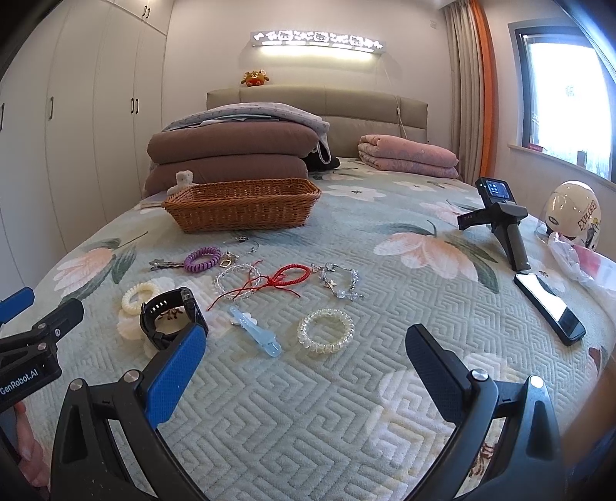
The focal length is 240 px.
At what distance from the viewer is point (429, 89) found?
165.2 cm

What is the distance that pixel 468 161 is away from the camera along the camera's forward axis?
168.8cm

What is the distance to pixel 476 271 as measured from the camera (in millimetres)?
298

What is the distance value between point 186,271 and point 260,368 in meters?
0.186

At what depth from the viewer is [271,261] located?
1.040 ft

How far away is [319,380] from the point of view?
16.4cm

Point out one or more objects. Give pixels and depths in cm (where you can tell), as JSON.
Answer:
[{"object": "clear bead bracelet", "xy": [237, 278]}, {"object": "phone", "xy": [551, 308]}, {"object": "cream helmet", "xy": [574, 214]}, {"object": "crystal charm bracelet", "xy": [341, 281]}, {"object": "pale blue hair clip", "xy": [256, 332], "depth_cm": 20.0}, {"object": "red cord bracelet", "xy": [285, 279]}]

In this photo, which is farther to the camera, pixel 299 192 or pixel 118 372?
pixel 299 192

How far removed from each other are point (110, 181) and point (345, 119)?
70.43 inches

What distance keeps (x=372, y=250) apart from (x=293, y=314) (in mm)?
179

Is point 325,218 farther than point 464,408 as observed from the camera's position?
Yes

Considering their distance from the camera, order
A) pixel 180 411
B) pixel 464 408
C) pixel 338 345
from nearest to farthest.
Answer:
pixel 464 408
pixel 180 411
pixel 338 345

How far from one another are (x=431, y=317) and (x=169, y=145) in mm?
889

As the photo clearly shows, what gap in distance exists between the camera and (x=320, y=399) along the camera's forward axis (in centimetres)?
14.9

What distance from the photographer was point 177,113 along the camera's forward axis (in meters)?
1.613

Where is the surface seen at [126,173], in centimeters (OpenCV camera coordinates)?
(-130.0, -59.8, 125.7)

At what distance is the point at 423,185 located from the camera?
38.27 inches

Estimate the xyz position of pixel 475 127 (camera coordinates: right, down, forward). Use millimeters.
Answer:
(1514, -1163, 1484)
